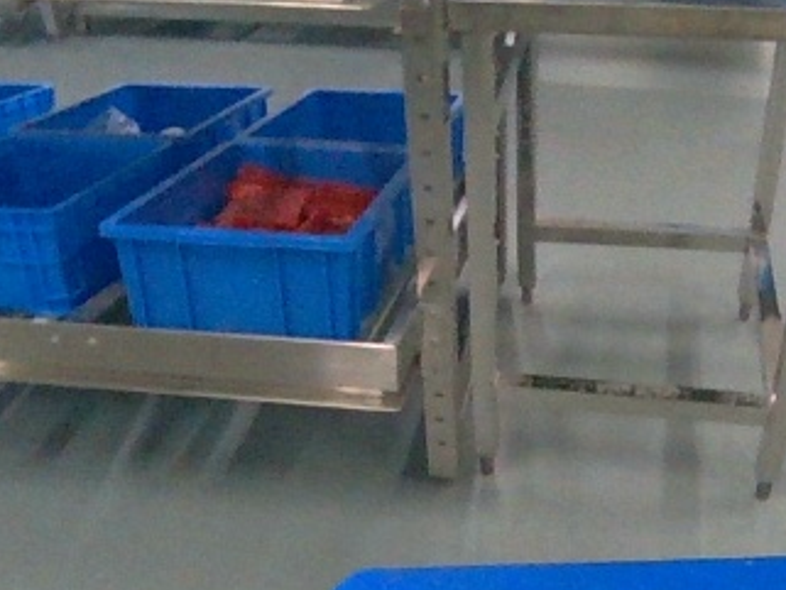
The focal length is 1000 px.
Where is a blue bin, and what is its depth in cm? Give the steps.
Position in the image: (199, 277)
Edges: (104, 228), (397, 246)
Size in the image = sqrt((397 - 104)^2 + (246 - 228)^2) = 294 px
Real size ≈ 40.5 cm
Depth = focal length * real size / size in the image = 1000 * 40.5 / 294 = 137.8 cm
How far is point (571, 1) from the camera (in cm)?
120.3
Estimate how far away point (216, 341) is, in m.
1.376
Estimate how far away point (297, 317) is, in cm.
135.8
